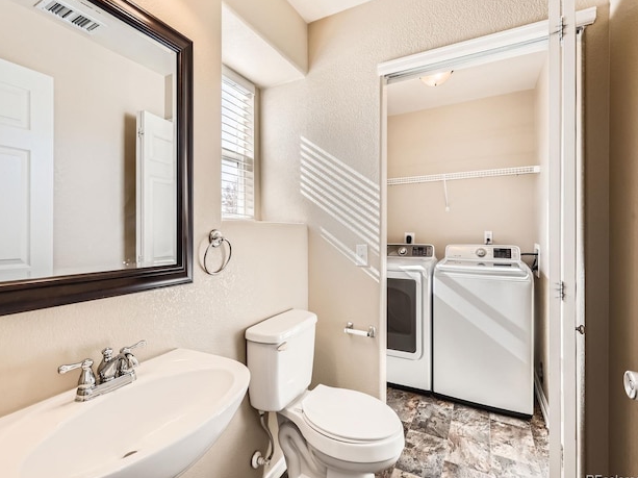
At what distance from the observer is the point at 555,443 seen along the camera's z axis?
945mm

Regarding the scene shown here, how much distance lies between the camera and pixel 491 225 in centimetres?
280

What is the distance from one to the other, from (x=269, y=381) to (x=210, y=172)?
3.07 feet

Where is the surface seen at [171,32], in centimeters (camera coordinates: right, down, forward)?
(-53, -73, 110)

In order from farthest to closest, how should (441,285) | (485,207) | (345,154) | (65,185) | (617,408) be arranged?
(485,207) → (441,285) → (345,154) → (617,408) → (65,185)

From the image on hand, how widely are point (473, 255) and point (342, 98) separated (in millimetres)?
1725

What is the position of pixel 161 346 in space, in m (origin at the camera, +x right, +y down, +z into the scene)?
(-0.55, 0.38, 1.09)

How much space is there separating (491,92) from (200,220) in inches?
109

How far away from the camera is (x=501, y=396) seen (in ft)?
6.99

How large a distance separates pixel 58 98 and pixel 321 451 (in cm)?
149

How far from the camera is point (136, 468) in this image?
0.60m

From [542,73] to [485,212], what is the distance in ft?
3.74

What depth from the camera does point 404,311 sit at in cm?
245

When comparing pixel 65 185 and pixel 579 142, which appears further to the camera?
pixel 579 142

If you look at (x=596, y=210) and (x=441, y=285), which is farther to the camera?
(x=441, y=285)

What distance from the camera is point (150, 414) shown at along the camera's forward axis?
0.92 metres

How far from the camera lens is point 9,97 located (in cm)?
75

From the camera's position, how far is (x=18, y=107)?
77cm

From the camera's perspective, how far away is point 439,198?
302 centimetres

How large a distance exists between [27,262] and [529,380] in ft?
8.69

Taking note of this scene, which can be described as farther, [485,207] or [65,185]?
[485,207]

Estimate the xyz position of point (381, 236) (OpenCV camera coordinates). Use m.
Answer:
(0.35, -0.01, 1.71)

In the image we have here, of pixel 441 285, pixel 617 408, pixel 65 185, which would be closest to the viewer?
pixel 65 185
